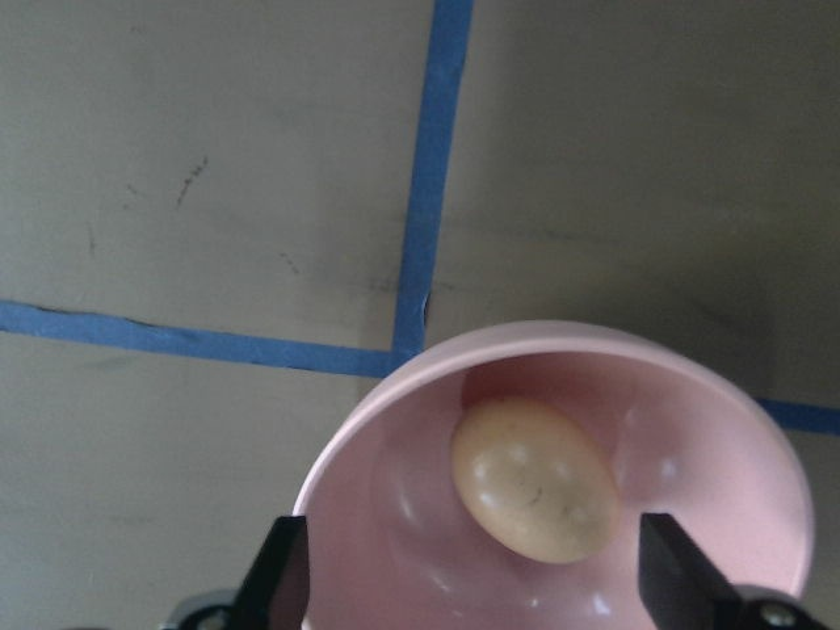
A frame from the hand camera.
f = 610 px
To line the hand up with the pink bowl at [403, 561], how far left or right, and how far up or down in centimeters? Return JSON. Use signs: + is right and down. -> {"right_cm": -1.9, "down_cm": 2.3}
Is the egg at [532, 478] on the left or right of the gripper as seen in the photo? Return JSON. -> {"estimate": "right"}
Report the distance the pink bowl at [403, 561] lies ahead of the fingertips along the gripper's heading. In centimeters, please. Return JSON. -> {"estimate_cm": 3.0}
